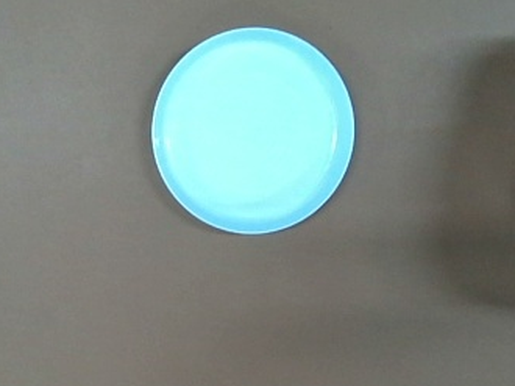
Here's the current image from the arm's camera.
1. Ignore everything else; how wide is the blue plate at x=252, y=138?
The blue plate at x=252, y=138: about 0.186 metres.
